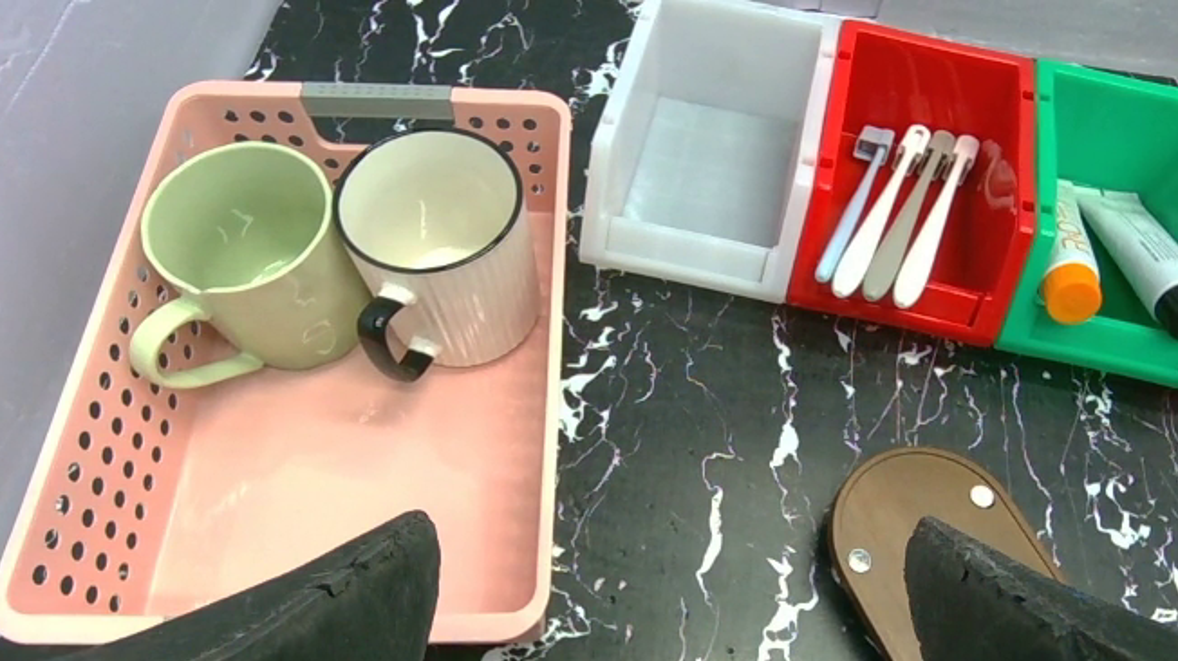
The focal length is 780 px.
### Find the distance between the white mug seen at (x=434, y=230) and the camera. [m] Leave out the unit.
0.404

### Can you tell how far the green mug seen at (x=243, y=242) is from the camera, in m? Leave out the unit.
0.406

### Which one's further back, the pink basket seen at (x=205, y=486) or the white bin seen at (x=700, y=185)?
white bin

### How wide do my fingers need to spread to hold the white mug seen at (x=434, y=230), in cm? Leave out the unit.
7.8

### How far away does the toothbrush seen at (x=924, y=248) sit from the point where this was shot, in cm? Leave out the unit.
43.8

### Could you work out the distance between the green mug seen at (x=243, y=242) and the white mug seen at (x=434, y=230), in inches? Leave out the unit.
4.0

